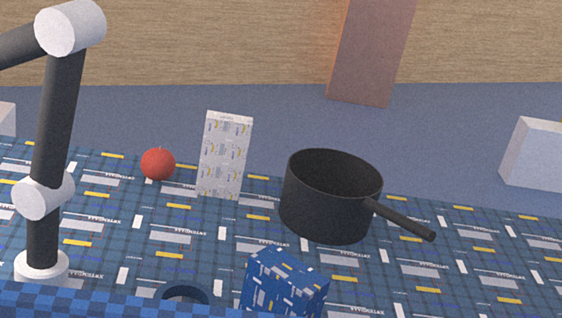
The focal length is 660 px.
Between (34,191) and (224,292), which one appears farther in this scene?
(224,292)

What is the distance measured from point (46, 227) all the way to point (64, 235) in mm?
182

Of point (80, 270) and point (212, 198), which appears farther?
point (212, 198)

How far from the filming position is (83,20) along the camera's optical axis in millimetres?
847

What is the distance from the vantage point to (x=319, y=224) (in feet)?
4.255

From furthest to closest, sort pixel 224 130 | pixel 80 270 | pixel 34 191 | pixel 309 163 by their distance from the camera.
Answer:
pixel 309 163 → pixel 224 130 → pixel 80 270 → pixel 34 191

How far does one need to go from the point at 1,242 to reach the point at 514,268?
994 millimetres

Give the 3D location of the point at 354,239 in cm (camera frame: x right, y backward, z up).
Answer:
(14.9, -133.5, -16.2)

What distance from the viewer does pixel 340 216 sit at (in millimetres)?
1285

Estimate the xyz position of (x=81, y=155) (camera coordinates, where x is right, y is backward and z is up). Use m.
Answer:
(-0.431, -1.439, 0.008)

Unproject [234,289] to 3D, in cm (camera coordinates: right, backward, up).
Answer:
(-8.1, -114.8, -22.6)

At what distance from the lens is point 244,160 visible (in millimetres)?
1352

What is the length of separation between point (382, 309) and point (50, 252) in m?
0.571

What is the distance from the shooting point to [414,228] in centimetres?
118.1

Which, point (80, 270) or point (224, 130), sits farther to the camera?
point (224, 130)

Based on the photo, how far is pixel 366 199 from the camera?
1.278 metres

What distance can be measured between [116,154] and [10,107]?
123.6 cm

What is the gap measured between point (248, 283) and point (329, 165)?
52.8 centimetres

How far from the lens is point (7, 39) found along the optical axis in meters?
0.905

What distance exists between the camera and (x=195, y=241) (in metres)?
1.247

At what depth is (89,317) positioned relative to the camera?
0.464m

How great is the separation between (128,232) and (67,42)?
48.4cm

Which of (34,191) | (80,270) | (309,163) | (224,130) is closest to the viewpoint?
(34,191)
